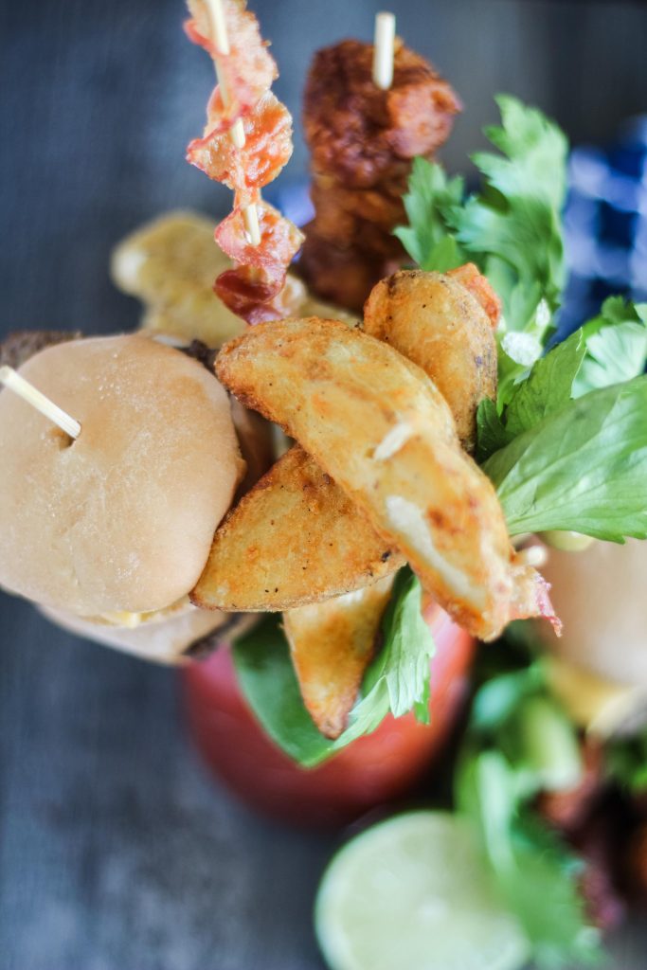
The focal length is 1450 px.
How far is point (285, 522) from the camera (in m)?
0.325
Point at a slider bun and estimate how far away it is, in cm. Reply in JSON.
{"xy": [153, 633], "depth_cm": 37.2}
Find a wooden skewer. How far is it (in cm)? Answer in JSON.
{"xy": [383, 49], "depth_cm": 35.3}
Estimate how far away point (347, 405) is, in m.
0.301
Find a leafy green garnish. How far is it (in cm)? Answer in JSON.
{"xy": [520, 211], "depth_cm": 38.1}
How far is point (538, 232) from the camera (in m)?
0.381
